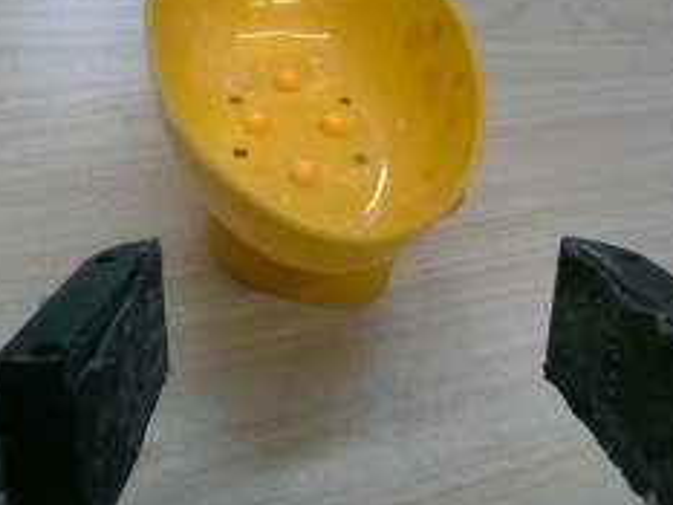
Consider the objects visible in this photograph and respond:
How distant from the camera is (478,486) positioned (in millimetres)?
146

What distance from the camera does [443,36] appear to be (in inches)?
6.35

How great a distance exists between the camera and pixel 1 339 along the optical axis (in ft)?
0.47

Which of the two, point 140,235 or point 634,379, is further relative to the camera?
point 140,235

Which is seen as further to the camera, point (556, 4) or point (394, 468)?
point (556, 4)

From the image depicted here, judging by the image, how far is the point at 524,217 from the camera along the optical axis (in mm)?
202

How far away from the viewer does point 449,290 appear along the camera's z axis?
179 millimetres

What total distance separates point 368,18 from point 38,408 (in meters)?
0.15

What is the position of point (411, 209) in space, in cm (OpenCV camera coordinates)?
(1.8, -1.0, 14.9)

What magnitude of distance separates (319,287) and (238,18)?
0.08m

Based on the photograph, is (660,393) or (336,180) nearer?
(660,393)

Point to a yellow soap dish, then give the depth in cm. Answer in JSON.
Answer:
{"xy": [313, 105], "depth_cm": 17.2}

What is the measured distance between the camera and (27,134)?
0.18 metres

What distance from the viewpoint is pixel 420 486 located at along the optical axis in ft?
0.47

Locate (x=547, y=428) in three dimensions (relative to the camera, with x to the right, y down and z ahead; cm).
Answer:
(5.2, 4.4, 15.9)

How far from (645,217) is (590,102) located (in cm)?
5.9

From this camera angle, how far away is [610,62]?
0.881 feet

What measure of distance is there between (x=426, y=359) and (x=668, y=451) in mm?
89
